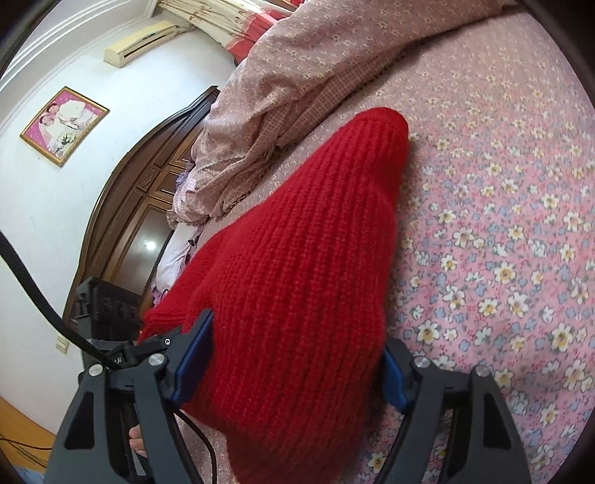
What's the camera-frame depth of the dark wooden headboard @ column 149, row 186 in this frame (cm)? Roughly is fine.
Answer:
120 cm.
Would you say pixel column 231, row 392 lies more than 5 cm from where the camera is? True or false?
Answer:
True.
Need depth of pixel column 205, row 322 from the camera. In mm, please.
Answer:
90 mm.
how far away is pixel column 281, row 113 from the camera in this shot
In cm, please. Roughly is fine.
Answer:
31 cm.
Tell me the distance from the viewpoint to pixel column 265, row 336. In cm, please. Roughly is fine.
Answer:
8 cm.
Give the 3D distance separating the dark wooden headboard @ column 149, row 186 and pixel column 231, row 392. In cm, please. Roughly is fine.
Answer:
149 cm.
